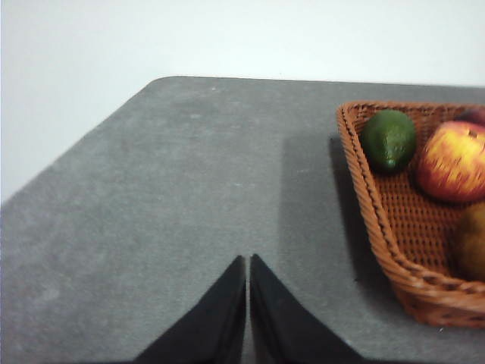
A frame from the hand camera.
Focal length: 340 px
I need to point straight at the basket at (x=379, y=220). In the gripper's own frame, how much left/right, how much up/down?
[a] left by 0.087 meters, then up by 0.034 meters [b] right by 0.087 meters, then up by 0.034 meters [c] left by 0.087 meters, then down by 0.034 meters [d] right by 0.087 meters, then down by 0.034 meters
[d] right by 0.087 meters, then down by 0.034 meters
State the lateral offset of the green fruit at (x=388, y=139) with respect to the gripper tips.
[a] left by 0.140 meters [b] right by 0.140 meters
[b] right by 0.140 meters
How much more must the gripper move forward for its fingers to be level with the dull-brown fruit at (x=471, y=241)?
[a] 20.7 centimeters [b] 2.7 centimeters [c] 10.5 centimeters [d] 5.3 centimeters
[c] 10.5 centimeters
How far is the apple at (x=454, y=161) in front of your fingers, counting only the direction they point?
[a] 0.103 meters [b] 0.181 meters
[b] 0.181 meters
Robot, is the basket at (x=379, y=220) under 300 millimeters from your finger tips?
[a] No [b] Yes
[b] Yes
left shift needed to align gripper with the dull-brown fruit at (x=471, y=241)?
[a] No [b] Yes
[a] No
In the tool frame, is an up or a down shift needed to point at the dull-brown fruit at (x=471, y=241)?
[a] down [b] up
[a] down
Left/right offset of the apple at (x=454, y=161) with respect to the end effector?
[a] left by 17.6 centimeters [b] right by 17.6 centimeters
[b] right by 17.6 centimeters
